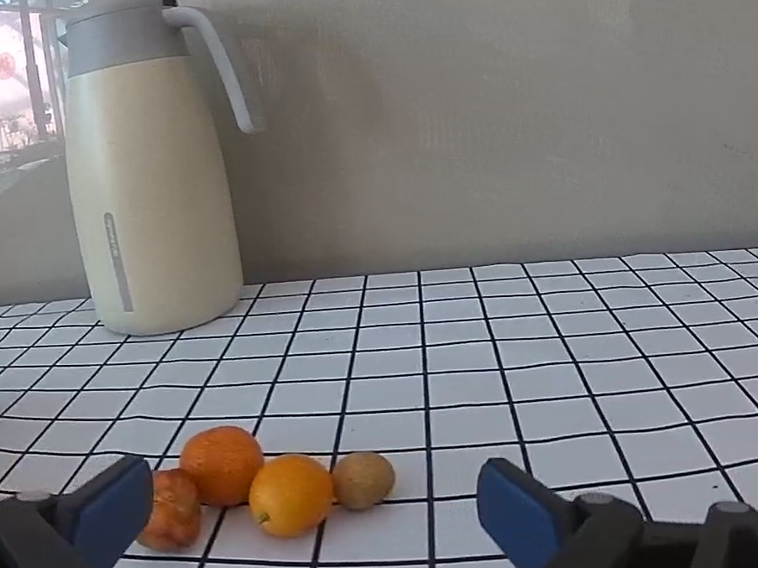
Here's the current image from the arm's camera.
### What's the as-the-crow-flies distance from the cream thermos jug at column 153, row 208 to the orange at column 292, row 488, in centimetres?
28.5 centimetres

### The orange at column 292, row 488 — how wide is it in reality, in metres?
0.036 metres

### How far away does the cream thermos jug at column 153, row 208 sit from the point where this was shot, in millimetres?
459 millimetres

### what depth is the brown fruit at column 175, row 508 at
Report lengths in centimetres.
24.8 centimetres

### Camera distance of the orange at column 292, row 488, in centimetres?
24.9 centimetres

